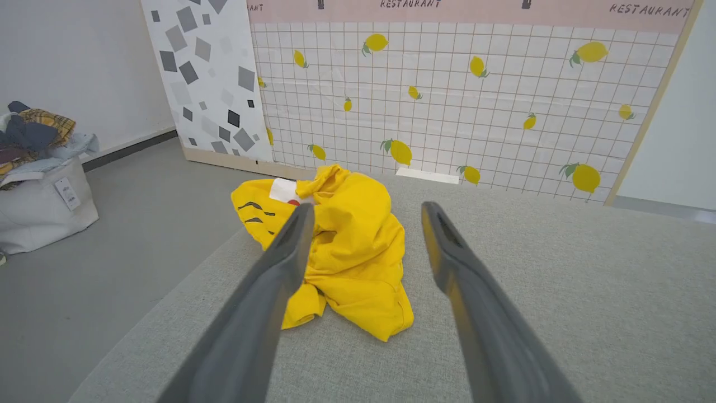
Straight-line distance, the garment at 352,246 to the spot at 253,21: 1002 millimetres.
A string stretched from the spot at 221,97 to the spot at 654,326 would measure 1348 millimetres.
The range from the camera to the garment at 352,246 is 262 millimetres.
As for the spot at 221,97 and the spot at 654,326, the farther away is the spot at 221,97.
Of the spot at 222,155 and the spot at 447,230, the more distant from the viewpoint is the spot at 222,155.
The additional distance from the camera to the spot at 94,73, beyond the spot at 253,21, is 343 millimetres.
